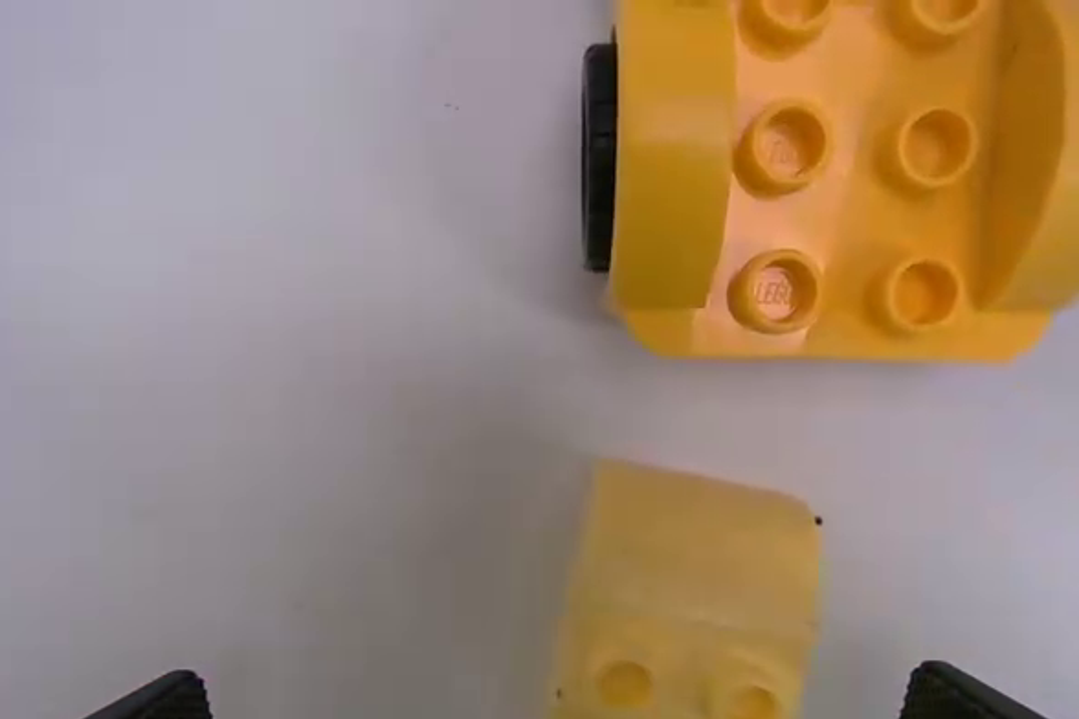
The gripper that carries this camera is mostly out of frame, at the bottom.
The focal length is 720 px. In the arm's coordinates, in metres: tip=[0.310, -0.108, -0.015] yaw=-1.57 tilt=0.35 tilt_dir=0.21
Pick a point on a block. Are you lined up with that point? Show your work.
Block: pixel (689, 628)
Going straight down, the gripper lands at: (558, 706)
Offset right in the picture ≈ 0.016 m
Offset up in the picture ≈ 0.013 m
Picture right, in the arm's axes = (cos(yaw), sin(yaw)) = (cos(-1.57), sin(-1.57)) = (0.001, -1.000)
Picture up, in the arm's axes = (-sin(yaw), cos(yaw)) = (1.000, 0.001)
Move = offset right × picture right + offset up × picture up = 0.016 × (0.001, -1.000) + 0.013 × (1.000, 0.001) = (0.013, -0.016) m
New position = tip + move = (0.310, -0.108) + (0.013, -0.016) = (0.323, -0.124) m
Distance to move = √(0.013² + (-0.016)²) = 0.021 m
Lined up (within 0.02 m)? 0.021 ≥ 0.02, so no
